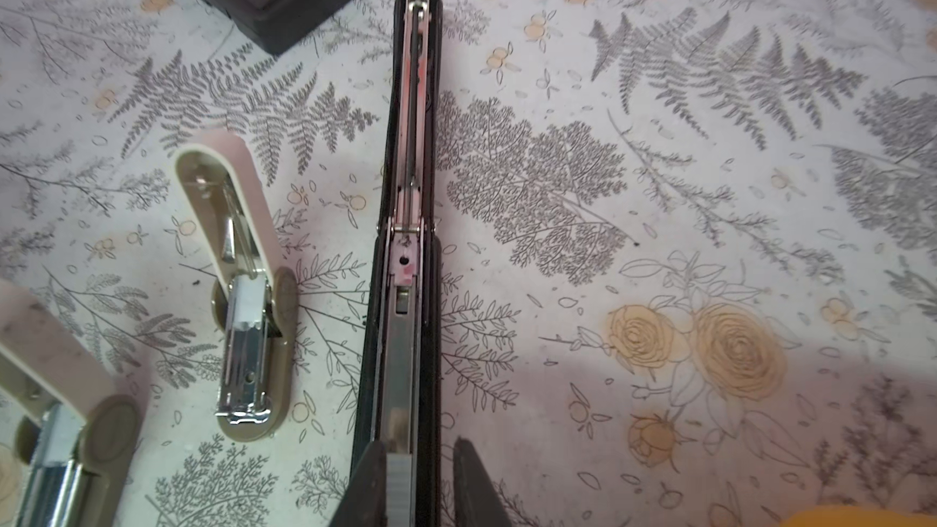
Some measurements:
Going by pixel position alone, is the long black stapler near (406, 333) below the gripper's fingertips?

no

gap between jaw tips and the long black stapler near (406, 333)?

0.048 meters

